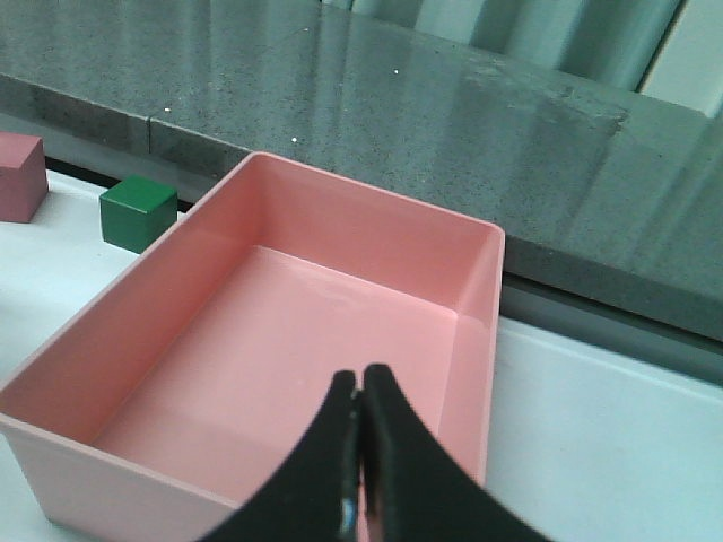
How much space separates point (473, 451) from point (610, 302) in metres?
0.271

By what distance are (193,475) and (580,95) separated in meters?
0.838

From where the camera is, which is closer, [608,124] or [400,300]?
[400,300]

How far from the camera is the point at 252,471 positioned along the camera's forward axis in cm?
36.5

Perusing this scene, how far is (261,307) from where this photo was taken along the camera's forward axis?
1.602ft

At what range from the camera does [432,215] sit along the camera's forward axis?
1.625ft

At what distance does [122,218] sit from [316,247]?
0.177 metres

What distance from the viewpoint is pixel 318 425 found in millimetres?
89

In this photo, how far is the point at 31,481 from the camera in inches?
11.56

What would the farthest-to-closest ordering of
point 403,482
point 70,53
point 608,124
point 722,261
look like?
point 608,124 > point 70,53 > point 722,261 > point 403,482

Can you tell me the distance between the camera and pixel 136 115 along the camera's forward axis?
1.740ft

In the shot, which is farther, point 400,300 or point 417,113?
point 417,113

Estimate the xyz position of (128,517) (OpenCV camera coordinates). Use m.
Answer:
(-0.117, 0.132, 0.285)

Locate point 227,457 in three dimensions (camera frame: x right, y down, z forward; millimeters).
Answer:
(-86, 132, 369)

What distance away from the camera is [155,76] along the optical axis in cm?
60.8

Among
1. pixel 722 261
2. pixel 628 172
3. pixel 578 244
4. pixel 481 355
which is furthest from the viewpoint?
pixel 628 172

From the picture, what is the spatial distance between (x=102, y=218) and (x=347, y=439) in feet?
1.585

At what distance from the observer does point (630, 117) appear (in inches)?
34.49

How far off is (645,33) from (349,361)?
0.880m

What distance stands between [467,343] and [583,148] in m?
0.403

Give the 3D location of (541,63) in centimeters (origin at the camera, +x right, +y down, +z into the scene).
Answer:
(35.6, -37.6, 108.5)

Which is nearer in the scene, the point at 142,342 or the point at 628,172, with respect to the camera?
the point at 142,342

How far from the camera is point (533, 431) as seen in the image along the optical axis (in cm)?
44.8
